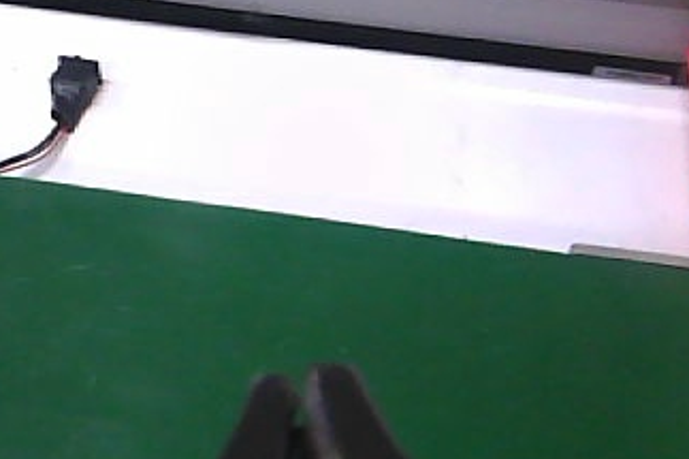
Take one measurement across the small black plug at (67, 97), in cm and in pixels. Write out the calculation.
True size ≈ 3.7 cm
Opposite edges: (57, 122), (86, 57)
Size in pixels = √((86 - 57)² + (122 - 57)²) = 71 px
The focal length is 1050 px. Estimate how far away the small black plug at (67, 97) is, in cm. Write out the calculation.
Depth = focal length × true size / size in pixels = 1050 × 3.7 / 71 = 54.7 cm
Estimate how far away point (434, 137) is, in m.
0.509
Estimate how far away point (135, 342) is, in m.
0.345
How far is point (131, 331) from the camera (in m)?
0.348
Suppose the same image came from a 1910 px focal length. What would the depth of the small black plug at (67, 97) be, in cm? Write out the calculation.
Depth = focal length × true size / size in pixels = 1910 × 3.7 / 71 = 99.5 cm
